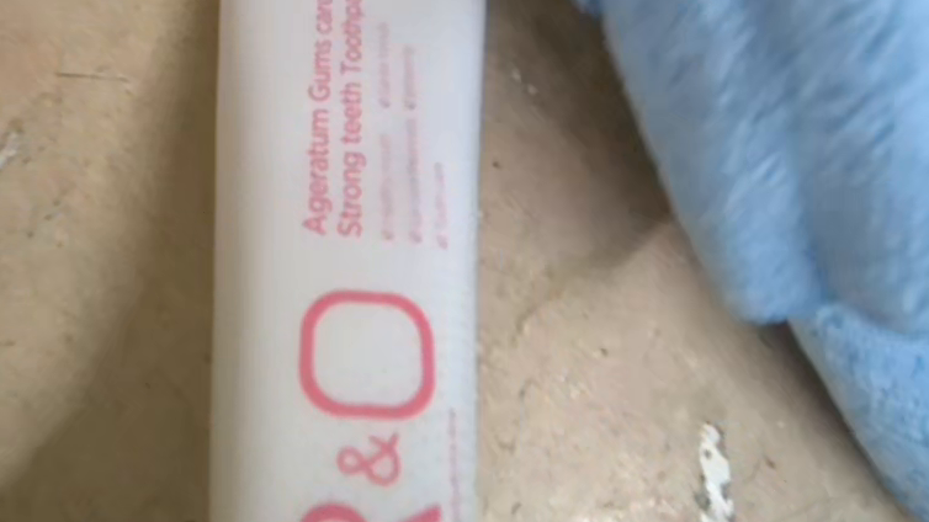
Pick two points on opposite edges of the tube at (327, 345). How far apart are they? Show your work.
Actual size ≈ 2.9 cm
Endpoints: (215, 342), (473, 349)
Apparent size = √((473 - 215)² + (349 - 342)²) = 258 px
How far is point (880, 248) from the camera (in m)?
0.101
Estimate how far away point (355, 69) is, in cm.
11.2
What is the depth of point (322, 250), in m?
0.097
